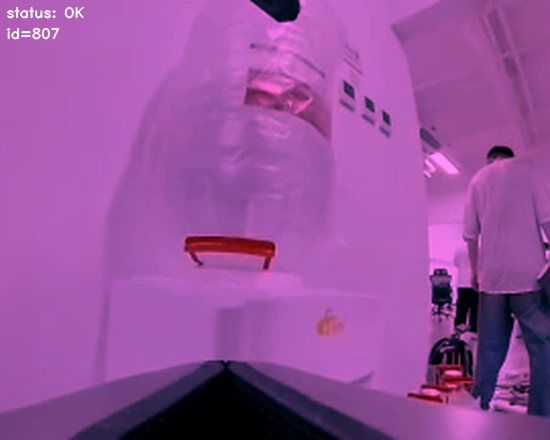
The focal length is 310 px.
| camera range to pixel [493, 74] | 3.65 m |
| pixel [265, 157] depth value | 0.38 m |
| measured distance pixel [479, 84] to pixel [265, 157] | 4.99 m |
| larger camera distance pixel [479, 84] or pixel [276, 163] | pixel [479, 84] |
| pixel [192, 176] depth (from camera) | 0.38 m |
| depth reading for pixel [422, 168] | 1.58 m |
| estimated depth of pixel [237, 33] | 0.40 m |
